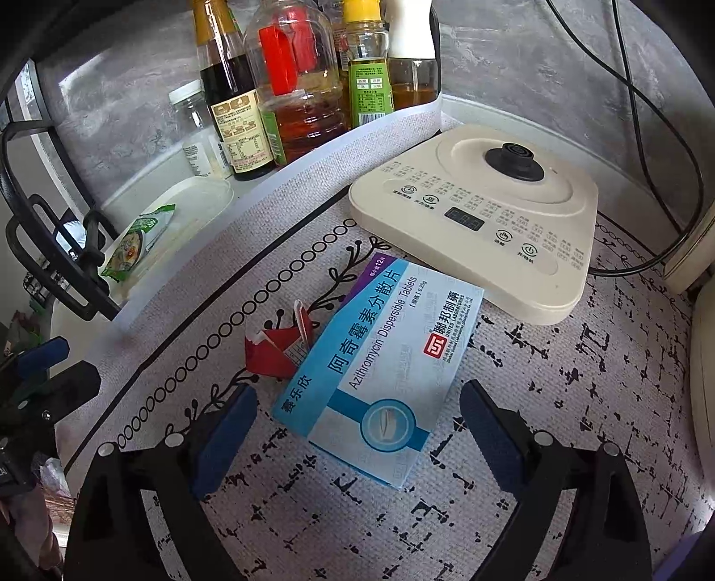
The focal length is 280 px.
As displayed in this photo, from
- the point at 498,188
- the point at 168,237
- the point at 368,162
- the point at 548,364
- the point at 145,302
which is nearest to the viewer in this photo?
the point at 548,364

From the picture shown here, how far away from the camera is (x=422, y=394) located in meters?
0.107

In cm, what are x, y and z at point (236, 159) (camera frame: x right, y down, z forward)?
(-12.9, -15.7, 24.2)

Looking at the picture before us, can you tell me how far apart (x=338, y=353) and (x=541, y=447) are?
3.55 inches

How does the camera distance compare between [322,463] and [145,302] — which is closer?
[322,463]

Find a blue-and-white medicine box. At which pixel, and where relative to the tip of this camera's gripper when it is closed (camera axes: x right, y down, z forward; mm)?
(380, 371), offset (9, -9, -15)

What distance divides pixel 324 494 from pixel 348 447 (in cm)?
3.6

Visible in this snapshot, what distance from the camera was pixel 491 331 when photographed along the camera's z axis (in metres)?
0.143

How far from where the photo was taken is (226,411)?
8.6cm

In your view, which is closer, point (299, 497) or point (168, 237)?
point (299, 497)

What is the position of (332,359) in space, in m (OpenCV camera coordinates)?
(-0.011, 0.023, 0.120)

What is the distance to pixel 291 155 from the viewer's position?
227 millimetres

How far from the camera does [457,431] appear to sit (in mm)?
116

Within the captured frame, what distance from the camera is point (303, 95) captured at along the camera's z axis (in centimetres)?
18.1

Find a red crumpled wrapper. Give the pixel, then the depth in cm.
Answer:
(274, 353), 14.3 cm

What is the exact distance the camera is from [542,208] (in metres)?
0.156

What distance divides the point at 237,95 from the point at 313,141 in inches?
3.76

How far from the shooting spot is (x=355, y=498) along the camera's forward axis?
10.4cm

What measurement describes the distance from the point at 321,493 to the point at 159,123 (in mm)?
410
